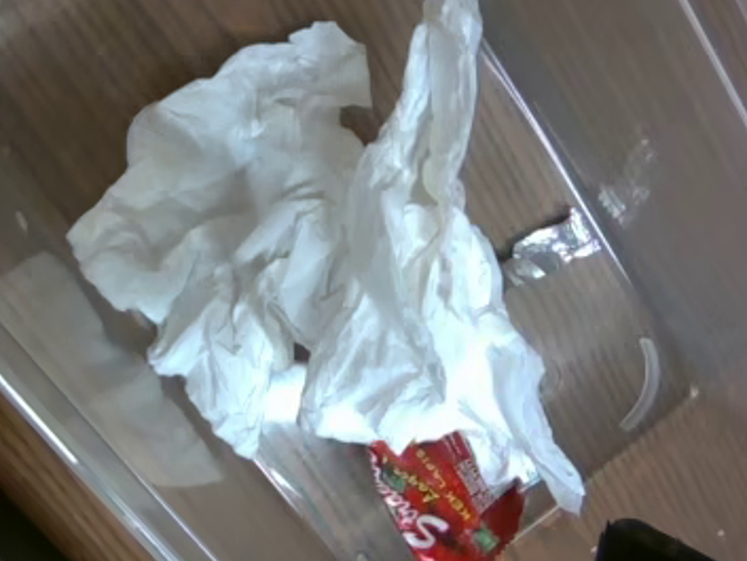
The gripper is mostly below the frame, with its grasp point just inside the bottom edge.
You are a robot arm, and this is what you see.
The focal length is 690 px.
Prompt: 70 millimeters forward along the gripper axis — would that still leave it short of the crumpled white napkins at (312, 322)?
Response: yes

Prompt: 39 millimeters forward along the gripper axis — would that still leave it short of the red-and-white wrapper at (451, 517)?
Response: yes

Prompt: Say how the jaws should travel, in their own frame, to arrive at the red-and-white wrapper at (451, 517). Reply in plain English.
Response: It's 58 millimeters right, 85 millimeters down and 96 millimeters forward.

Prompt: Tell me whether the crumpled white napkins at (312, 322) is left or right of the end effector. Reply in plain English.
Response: Going by the photo, right.

